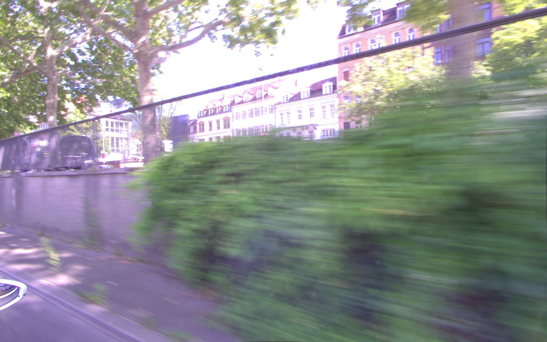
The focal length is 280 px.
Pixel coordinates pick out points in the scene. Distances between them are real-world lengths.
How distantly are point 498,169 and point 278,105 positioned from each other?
2200 mm

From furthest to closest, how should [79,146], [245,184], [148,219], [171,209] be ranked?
1. [79,146]
2. [148,219]
3. [171,209]
4. [245,184]

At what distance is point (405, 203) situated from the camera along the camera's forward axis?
1.99 metres

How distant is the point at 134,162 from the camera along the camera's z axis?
484 cm

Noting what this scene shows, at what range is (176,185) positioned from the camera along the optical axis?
3.48 metres

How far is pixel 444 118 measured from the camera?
7.20 feet

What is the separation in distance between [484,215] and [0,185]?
1122cm

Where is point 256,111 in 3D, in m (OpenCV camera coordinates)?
(-0.21, -0.76, 3.40)

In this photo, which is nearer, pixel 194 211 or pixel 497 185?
pixel 497 185

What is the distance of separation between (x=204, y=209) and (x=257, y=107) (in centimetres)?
133

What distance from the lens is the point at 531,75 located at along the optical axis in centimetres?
201

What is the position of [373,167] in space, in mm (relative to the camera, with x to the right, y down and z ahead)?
(780, -66, 2189)

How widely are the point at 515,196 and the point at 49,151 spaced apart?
8.65 m

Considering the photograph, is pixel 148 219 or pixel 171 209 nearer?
pixel 171 209

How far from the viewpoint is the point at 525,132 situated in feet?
6.00

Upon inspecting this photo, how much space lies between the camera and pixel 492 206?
5.85 ft

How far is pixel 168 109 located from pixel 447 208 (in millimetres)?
3957

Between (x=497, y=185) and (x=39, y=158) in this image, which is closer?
(x=497, y=185)

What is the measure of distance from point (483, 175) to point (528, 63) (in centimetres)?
112

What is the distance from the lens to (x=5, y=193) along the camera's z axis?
7867mm

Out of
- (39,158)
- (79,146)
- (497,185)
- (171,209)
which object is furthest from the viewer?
(39,158)

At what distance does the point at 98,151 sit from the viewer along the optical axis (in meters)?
5.63

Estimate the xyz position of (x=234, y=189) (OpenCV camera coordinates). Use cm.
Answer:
(-41, 13, 292)
